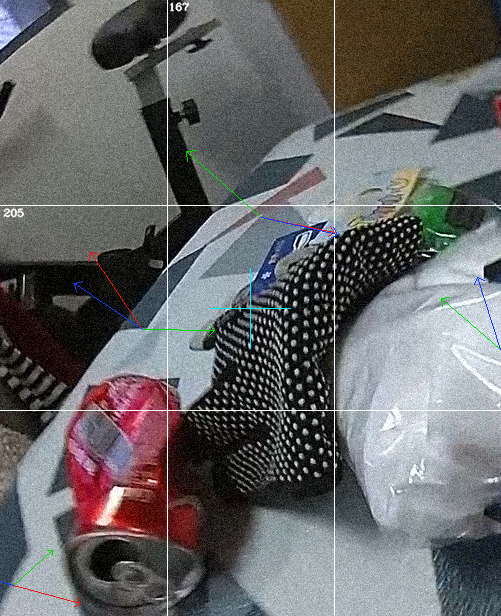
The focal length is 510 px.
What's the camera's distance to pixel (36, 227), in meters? 1.243 meters.
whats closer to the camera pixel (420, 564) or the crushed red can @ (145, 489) Pixel (420, 564).
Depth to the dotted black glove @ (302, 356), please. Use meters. 0.147 meters.
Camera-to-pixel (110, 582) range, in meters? 0.169 meters.
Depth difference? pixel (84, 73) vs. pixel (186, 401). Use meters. 0.817 meters.
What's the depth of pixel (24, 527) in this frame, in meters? 0.314 meters.
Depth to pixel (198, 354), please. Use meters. 0.332 meters.
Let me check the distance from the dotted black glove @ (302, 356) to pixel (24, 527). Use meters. 0.281 meters.
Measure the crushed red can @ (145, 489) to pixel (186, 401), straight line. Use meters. 0.126 meters.
